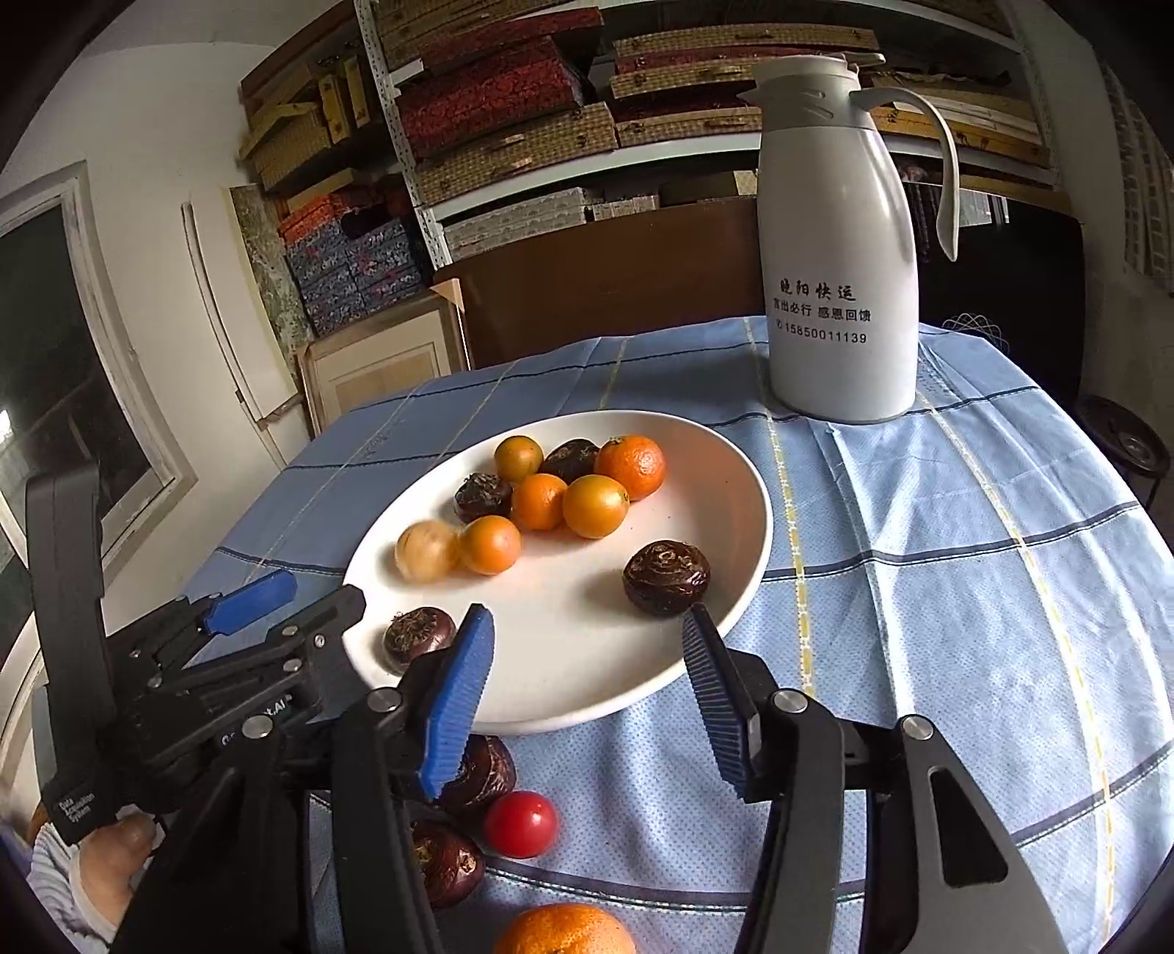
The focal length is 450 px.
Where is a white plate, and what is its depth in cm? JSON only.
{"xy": [577, 654], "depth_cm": 21.2}
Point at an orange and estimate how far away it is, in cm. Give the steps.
Position in the image: (596, 501)
Edge pixels: (579, 535), (608, 477)
Size in pixels = √((608 − 579)² + (535 − 477)²) = 65 px
Physical size ≈ 3.8 cm
Depth = focal length × physical size / size in pixels = 450 × 3.8 / 65 = 26.3 cm
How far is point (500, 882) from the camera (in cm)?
13.1
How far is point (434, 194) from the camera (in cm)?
95.8
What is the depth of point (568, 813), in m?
0.153
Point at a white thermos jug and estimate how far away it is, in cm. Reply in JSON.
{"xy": [837, 253], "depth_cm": 24.8}
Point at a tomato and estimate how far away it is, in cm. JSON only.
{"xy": [523, 820], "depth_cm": 13.2}
